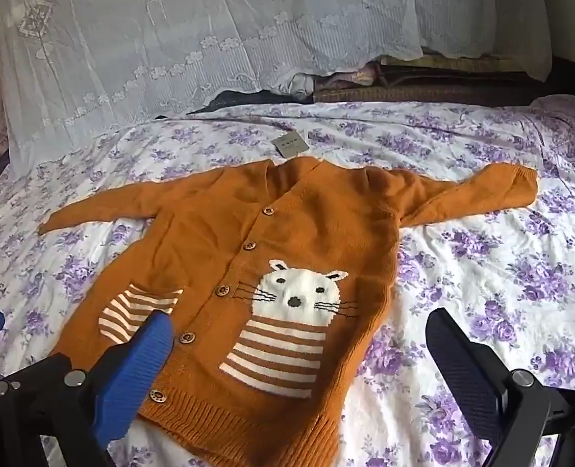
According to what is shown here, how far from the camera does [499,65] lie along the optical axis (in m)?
0.627

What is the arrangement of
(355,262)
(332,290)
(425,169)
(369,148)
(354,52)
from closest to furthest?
(332,290) → (355,262) → (425,169) → (369,148) → (354,52)

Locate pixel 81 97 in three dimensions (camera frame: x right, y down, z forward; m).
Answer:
(-0.692, -0.443, 0.816)

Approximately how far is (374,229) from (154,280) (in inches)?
9.44

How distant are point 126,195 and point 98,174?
20.5cm

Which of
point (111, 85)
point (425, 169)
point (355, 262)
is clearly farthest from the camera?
point (111, 85)

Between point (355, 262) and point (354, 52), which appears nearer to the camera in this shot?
point (355, 262)

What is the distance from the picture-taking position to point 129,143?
706mm

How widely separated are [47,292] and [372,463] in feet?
1.276

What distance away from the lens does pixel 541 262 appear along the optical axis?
245 millimetres

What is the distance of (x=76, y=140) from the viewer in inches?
33.78

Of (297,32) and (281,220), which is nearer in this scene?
(281,220)

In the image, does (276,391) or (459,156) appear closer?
(276,391)

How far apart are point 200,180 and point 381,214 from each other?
29.9 centimetres

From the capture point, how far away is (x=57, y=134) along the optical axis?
85.2 centimetres

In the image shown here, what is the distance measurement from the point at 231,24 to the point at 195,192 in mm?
573

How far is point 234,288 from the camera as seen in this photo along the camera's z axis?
11.12 inches

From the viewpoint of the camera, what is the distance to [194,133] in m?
0.689

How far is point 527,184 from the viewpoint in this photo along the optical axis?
0.345m

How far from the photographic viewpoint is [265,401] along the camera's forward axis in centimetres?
19.5

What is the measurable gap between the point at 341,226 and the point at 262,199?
0.125 metres

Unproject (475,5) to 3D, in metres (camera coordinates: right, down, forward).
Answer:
(0.482, -0.592, 0.550)

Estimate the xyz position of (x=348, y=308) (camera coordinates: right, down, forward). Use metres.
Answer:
(0.050, 0.062, 0.252)
